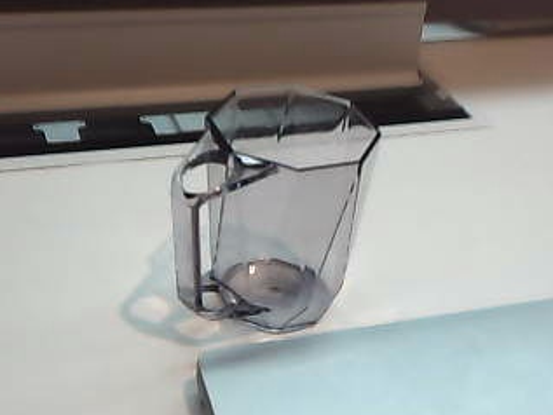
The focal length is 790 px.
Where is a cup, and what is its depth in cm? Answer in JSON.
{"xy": [274, 210], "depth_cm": 35.5}
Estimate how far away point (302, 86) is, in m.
0.644
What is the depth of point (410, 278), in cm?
45.9
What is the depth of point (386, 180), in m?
0.540
